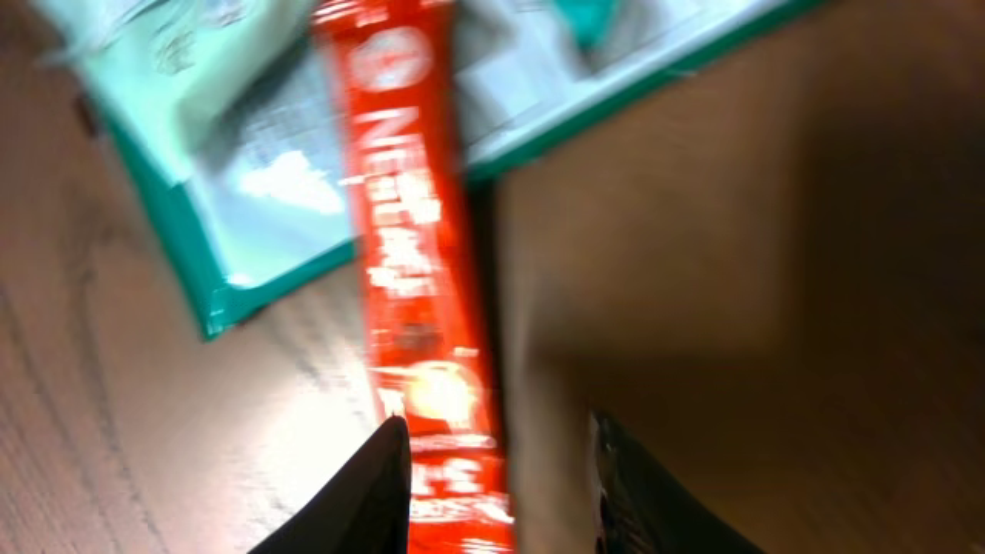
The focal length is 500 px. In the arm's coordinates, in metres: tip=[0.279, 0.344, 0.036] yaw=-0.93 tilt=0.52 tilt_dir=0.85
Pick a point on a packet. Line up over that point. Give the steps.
Packet: pixel (385, 37)
Spot straight below the gripper: (505, 415)
Error right in the picture ≈ -0.028 m
Error up in the picture ≈ 0.093 m
Picture right, in the arm's axes = (cos(yaw), sin(yaw)) = (cos(-0.93), sin(-0.93)) = (0.598, -0.802)
Picture up, in the arm's axes = (-sin(yaw), cos(yaw)) = (0.802, 0.598)
Move = error right × picture right + error up × picture up = -0.028 × (0.598, -0.802) + 0.093 × (0.802, 0.598) = (0.058, 0.078) m
Target = tip + move = (0.279, 0.344) + (0.058, 0.078) = (0.337, 0.422) m
Length of the move = √(0.058² + 0.078²) = 0.097 m
Lined up already (within 0.02 m)? 0.097 ≥ 0.02, so no
